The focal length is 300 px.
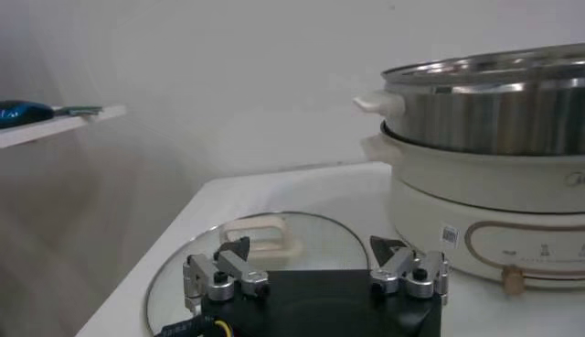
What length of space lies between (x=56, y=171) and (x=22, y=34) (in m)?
0.326

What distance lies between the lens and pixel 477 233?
30.0cm

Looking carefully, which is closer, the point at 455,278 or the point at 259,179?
the point at 455,278

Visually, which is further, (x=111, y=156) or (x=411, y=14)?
(x=111, y=156)

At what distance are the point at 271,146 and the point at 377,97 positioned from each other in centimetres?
40.4

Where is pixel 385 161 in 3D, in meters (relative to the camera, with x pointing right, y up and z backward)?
(0.110, 0.012, -0.367)

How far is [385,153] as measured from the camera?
36.6 cm

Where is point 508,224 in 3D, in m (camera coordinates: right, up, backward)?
(0.203, -0.051, -0.282)

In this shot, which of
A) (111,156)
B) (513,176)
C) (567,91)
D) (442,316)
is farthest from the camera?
(111,156)

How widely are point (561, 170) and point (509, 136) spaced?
50 millimetres

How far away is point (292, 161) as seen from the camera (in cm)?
73.5

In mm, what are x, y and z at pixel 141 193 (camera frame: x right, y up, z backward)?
(-406, -58, -787)

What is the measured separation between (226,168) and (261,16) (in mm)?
354

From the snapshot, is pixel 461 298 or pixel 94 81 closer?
pixel 461 298

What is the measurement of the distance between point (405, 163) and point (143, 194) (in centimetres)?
68.9

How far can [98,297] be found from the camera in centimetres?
92.5

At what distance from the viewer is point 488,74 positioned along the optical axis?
0.247m

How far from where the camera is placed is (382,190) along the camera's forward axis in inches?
22.46

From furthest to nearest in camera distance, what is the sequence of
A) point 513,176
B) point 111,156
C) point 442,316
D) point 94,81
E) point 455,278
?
point 111,156, point 94,81, point 455,278, point 442,316, point 513,176

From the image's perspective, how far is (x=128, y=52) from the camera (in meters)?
0.664

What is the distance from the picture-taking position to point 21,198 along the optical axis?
80.9 centimetres

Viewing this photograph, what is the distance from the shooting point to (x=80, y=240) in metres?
0.850

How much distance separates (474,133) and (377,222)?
0.234 metres
